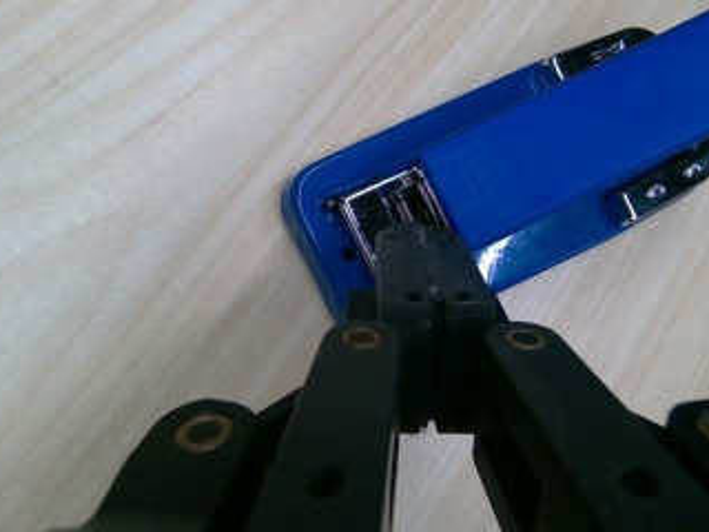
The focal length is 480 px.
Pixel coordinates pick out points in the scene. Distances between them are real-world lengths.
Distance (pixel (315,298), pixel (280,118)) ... 4.9 cm
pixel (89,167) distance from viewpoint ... 11.6 cm
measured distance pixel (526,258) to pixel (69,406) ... 11.8 cm
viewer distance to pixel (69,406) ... 10.7 cm
